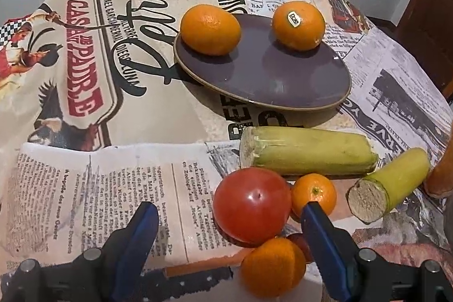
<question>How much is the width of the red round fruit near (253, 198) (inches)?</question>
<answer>1.8 in, roughly.</answer>
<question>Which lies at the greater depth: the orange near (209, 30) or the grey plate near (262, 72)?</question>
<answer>That would be the grey plate.</answer>
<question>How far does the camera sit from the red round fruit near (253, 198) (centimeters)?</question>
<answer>That's 13.4 cm.</answer>
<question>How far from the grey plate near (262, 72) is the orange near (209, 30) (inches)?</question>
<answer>Straight line: 2.8 in.</answer>
